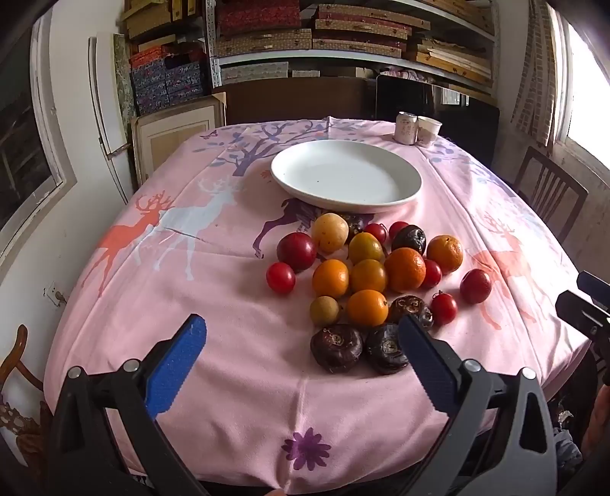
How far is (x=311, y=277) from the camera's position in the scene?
0.25m

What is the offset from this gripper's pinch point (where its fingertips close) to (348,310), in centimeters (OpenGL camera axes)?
(4.0, -1.6, -6.3)

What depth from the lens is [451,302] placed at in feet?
0.61

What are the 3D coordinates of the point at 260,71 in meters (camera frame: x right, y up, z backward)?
(-0.240, 1.045, -1.051)

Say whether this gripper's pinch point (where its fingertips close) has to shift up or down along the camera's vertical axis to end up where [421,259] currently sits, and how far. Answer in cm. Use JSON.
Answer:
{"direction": "up", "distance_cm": 2.7}

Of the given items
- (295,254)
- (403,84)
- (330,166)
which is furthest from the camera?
(403,84)

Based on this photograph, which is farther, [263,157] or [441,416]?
[263,157]

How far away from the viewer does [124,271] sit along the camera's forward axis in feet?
0.79

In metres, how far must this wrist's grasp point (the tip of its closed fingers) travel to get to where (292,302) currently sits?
0.10

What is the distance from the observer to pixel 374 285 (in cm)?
20.7

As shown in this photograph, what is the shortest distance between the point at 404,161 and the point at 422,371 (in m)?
0.42

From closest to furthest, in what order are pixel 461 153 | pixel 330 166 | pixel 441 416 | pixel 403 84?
1. pixel 441 416
2. pixel 330 166
3. pixel 461 153
4. pixel 403 84

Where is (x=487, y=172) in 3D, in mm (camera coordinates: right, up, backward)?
(490, 209, -448)

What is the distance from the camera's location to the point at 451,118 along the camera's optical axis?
107.3 centimetres

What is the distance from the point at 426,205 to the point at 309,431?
1.190 feet

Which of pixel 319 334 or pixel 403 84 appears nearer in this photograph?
pixel 319 334

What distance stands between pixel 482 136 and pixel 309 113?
1199mm

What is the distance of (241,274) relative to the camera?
9.89 inches

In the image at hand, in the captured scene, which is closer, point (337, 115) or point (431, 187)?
point (431, 187)

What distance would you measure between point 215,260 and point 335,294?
149mm

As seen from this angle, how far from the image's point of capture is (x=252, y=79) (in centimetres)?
107.8

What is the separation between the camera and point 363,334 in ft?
0.61

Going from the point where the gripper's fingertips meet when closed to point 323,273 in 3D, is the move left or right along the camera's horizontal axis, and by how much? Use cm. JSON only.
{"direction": "right", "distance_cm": 2.0}

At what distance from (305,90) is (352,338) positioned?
1.35 meters

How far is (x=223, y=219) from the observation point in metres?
0.33

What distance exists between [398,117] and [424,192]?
321 millimetres

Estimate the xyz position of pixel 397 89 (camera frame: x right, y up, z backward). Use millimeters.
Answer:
(541, 911, -1007)
